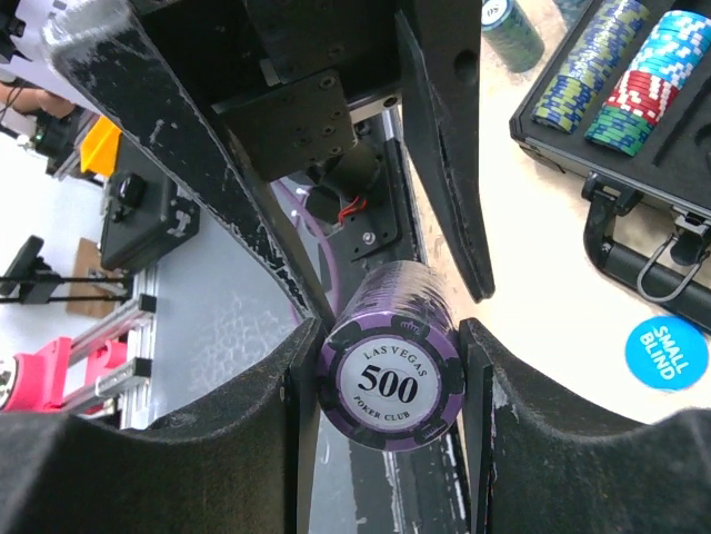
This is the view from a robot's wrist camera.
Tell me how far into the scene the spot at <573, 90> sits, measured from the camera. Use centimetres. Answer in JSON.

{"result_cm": 34.2}

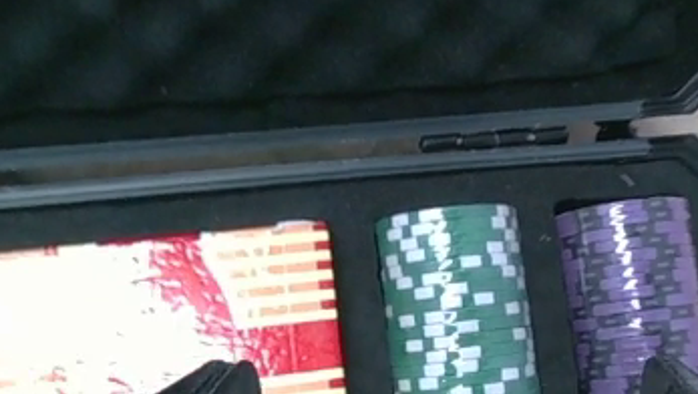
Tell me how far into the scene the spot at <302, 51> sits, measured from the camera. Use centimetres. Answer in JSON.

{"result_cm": 24.9}

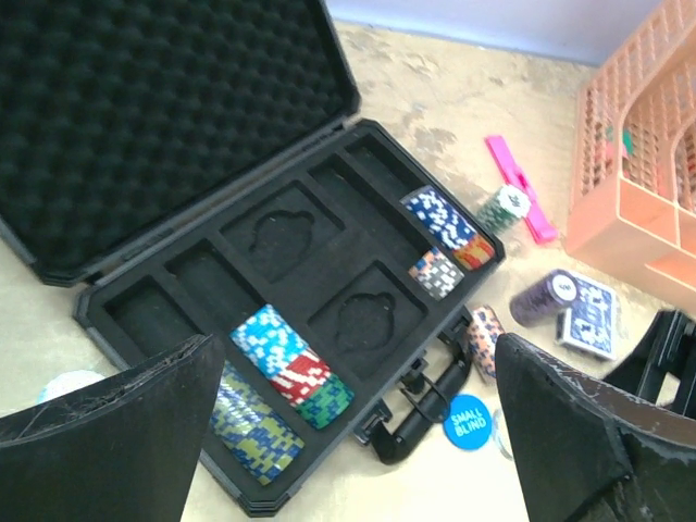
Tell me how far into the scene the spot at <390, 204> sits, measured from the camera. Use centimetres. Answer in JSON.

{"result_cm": 45.4}

